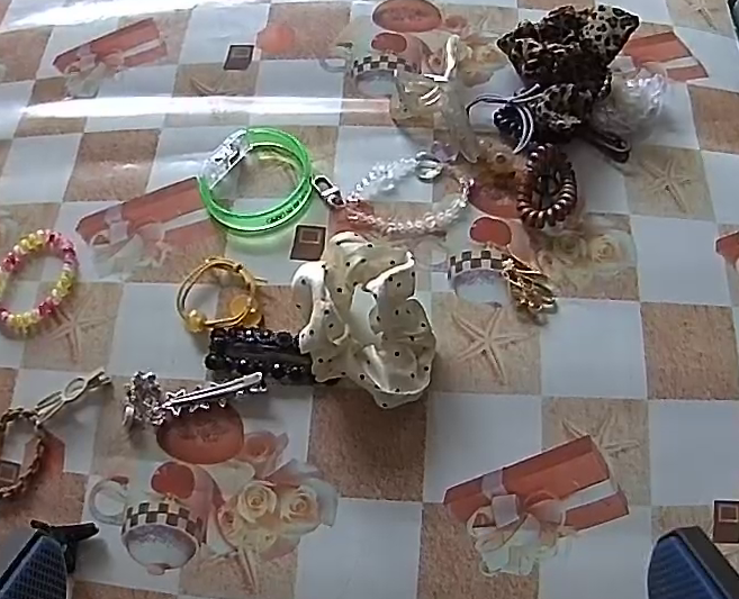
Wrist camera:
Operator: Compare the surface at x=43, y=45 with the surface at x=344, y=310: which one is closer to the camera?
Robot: the surface at x=344, y=310
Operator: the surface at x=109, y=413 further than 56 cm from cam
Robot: nope
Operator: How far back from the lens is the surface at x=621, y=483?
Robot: 36.7 cm
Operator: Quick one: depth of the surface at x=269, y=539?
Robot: 36.4 cm
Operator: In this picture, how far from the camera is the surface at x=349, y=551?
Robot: 36.0 cm
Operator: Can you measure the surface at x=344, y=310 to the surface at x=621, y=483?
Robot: 18.6 cm
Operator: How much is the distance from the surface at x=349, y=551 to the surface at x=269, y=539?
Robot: 4.5 cm
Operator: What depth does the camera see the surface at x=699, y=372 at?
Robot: 39.2 cm
